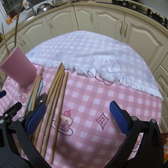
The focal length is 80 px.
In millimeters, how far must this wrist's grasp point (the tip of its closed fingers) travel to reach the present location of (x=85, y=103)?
35

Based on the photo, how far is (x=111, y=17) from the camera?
19.45 inches

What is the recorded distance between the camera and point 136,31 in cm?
41.0

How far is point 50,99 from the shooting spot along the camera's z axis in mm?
173

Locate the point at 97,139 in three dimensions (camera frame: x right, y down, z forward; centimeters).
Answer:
(2.8, 10.6, 12.5)

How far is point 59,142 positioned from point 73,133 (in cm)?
4.0

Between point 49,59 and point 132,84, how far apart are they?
252 millimetres

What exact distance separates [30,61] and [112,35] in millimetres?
767

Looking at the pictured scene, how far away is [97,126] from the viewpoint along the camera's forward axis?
137 millimetres

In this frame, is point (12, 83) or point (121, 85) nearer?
point (121, 85)

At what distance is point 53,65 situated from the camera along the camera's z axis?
0.716 ft

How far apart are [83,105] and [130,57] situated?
185 millimetres

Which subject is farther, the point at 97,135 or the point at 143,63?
the point at 143,63

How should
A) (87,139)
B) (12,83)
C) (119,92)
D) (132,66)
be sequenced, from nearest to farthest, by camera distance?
(87,139)
(119,92)
(132,66)
(12,83)

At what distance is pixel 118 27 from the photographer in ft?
1.730

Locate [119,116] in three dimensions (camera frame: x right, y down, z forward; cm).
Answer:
(4.5, 4.1, 8.7)

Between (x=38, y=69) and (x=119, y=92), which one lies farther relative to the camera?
(x=38, y=69)

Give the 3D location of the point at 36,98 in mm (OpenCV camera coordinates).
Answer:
(-118, 37, 173)

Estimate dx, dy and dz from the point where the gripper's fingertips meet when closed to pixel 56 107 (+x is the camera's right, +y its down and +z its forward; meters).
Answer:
(-0.051, 0.022, 0.034)

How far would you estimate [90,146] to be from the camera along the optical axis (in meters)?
0.119

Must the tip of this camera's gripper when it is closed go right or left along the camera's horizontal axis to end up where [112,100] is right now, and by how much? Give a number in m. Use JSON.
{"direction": "right", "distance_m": 0.067}

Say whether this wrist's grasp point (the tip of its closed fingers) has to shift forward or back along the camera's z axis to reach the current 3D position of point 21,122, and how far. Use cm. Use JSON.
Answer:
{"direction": "back", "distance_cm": 7.6}

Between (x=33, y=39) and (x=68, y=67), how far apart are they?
1043 millimetres

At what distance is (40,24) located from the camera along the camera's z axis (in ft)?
2.299

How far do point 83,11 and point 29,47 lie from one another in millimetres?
885

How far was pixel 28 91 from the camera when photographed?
19.3cm

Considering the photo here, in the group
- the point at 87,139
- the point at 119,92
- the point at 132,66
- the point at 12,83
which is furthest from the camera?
the point at 12,83
